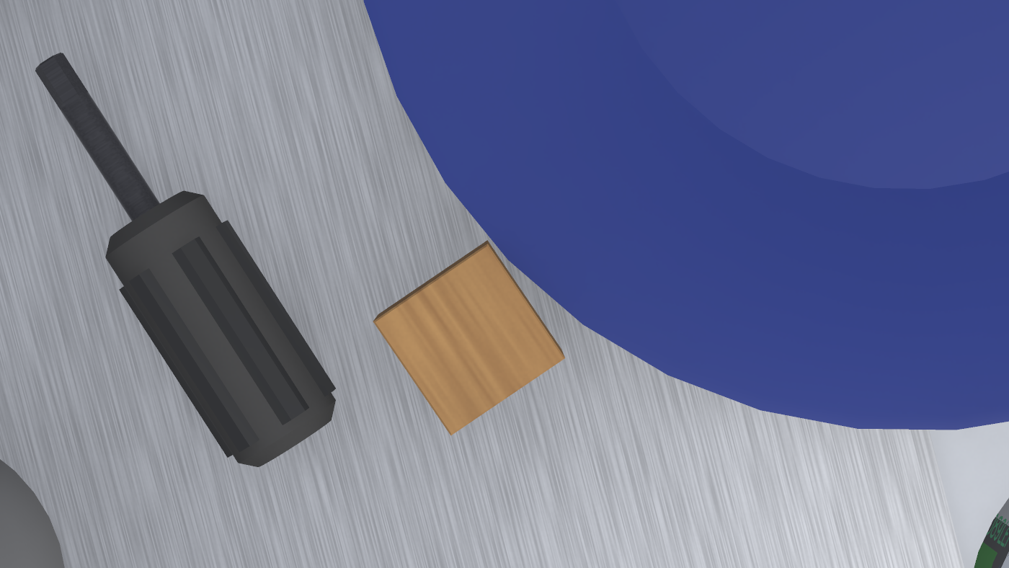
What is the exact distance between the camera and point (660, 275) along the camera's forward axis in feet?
1.85

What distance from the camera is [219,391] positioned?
554 mm

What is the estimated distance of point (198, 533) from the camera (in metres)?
0.58

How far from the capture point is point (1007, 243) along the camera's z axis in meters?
0.57

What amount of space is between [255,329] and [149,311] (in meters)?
0.02

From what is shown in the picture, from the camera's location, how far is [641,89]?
570 mm

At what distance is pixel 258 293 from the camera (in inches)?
22.04

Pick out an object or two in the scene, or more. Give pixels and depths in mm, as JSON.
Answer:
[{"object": "screwdriver", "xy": [202, 300], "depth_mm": 552}]

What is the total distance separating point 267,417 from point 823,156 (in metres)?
0.13

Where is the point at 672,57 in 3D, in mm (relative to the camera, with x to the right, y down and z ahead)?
(35, -48, 572)

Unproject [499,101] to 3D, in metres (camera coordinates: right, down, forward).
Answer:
(-0.001, -0.038, 0.563)

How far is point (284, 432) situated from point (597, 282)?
2.82 inches

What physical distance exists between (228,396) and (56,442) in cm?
4.7

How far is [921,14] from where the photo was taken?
1.877ft

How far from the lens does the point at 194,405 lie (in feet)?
1.85
